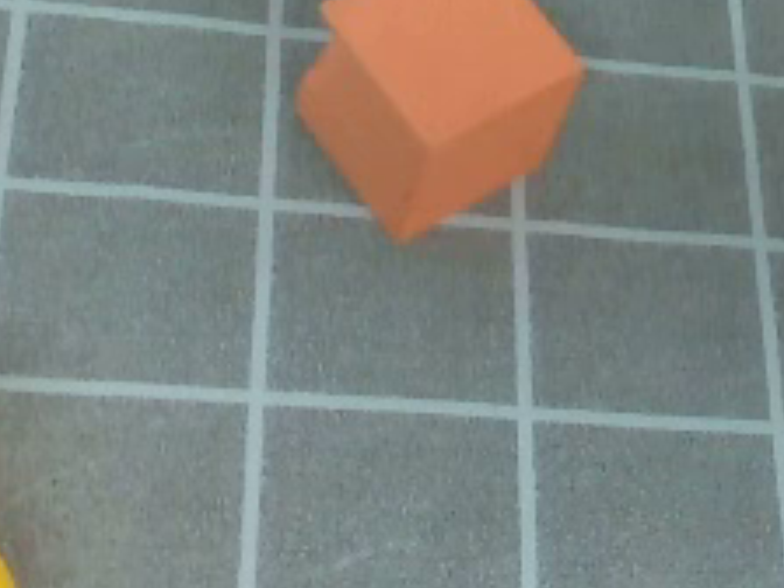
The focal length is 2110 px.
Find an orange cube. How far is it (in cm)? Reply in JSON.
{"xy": [435, 96], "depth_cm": 37.9}
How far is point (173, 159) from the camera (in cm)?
40.2
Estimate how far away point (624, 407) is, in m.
0.395
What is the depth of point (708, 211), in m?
0.425
